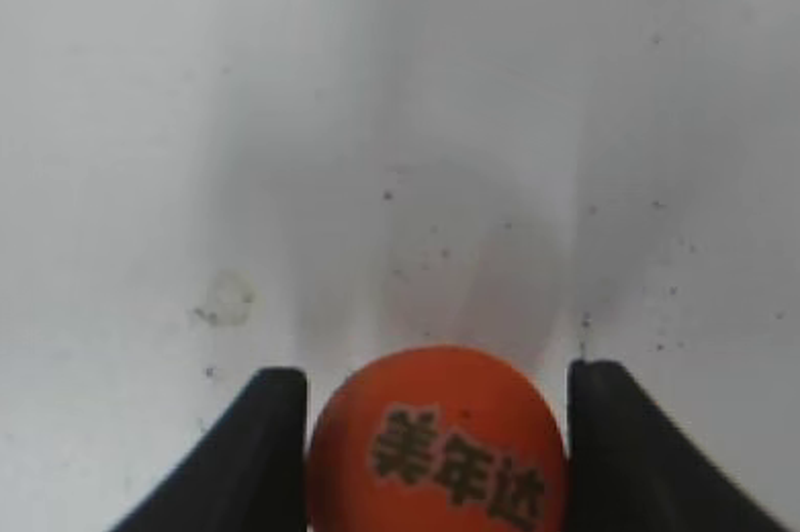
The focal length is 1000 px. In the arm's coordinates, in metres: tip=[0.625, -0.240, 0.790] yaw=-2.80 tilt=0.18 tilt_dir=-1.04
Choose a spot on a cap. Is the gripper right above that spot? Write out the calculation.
Cap: at (440, 477)
Going straight down, the gripper lands at: (443, 449)
Error right in the picture ~ 0.000 m
Error up in the picture ~ 0.005 m, ignoring height (the point only appears below the landing spot because of the viewpoint)
Picture right, in the arm's axes = (cos(yaw), sin(yaw)) = (cos(-2.80), sin(-2.80)) = (-0.942, -0.335)
Picture up, in the arm's axes = (-sin(yaw), cos(yaw)) = (0.335, -0.942)
Move = error right * picture right + error up * picture up = 0.000 * (-0.942, -0.335) + 0.005 * (0.335, -0.942) = (0.002, -0.005) m
Target = tip + move = (0.625, -0.240) + (0.002, -0.005) = (0.627, -0.245) m
Distance to move = sqrt(0.002**2 + (-0.005)**2) = 0.005 m
Lined up (within 0.02 m)? 0.005 < 0.02, so yes
